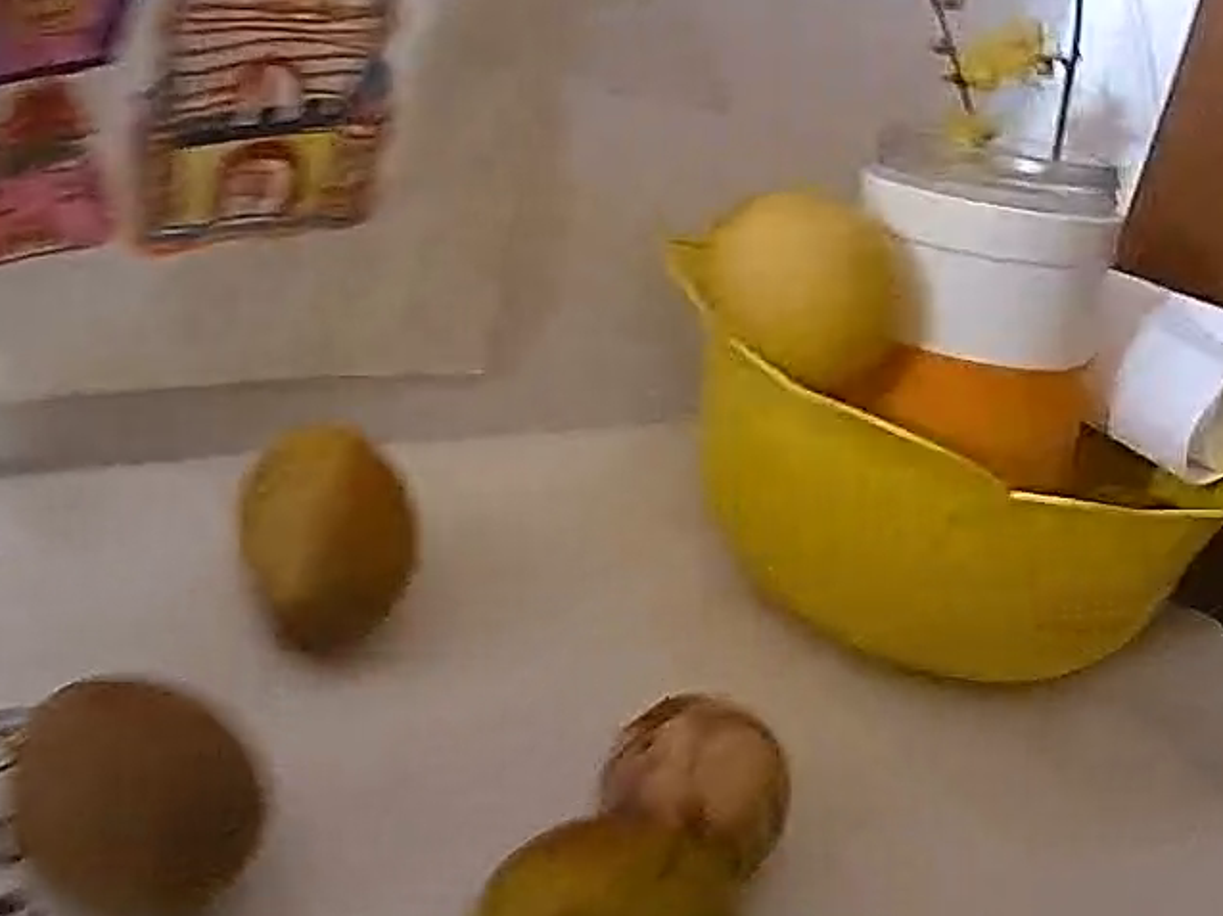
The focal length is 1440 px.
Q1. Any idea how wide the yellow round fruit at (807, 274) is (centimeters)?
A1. 5.9 centimetres

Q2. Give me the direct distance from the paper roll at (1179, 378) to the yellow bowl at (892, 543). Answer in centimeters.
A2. 11.6 centimetres

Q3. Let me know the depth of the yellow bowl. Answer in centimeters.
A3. 40.1 centimetres

